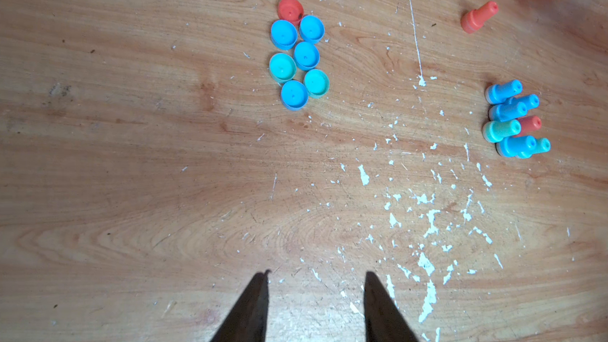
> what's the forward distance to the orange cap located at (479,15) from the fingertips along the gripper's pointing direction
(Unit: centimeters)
about 29.6 centimeters
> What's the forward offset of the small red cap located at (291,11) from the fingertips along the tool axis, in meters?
about 0.220 meters
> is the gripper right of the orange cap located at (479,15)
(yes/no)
no
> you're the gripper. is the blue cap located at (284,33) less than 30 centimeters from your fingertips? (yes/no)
yes
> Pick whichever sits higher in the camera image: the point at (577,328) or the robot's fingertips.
the robot's fingertips
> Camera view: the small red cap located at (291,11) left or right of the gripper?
left
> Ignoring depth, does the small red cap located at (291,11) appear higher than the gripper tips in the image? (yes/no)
yes
